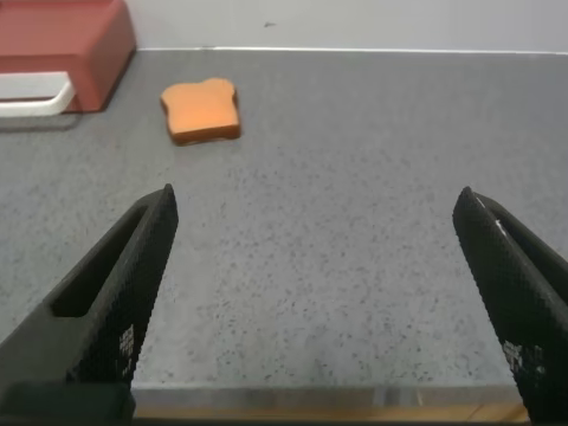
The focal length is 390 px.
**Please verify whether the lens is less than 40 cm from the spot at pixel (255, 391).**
Yes

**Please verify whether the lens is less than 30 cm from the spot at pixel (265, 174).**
No

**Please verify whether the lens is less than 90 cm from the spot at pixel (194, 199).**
Yes

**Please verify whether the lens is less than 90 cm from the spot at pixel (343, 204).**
Yes

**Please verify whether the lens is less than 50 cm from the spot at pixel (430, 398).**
Yes

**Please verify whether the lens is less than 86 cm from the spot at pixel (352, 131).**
Yes

